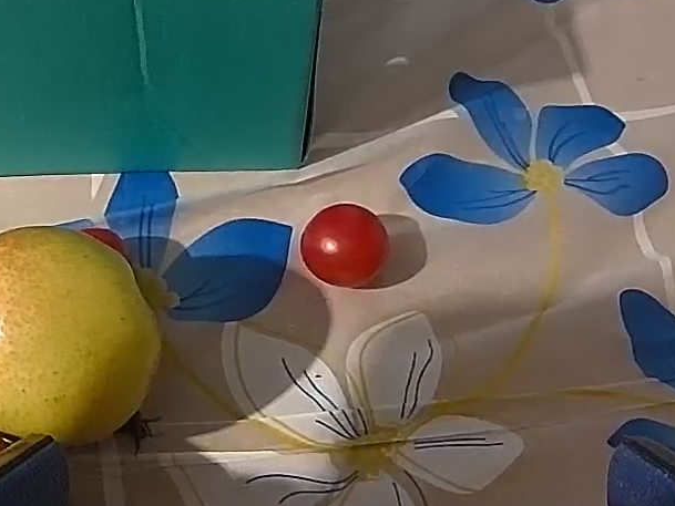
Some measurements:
Prompt: Cutting the print down the middle and keeping only the right piece, would you still have most of the yellow pear?
(a) yes (b) no
Response: b

Prompt: If the cherry tomato at <344, 245> and the yellow pear traded places, would the cherry tomato at <344, 245> then be on the left or right of the yellow pear in the photo?
(a) right (b) left
Response: b

Prompt: Lit by the same flash from equal distance, which of the cherry tomato at <344, 245> or the yellow pear would block less of the light?
(a) the yellow pear (b) the cherry tomato
Response: b

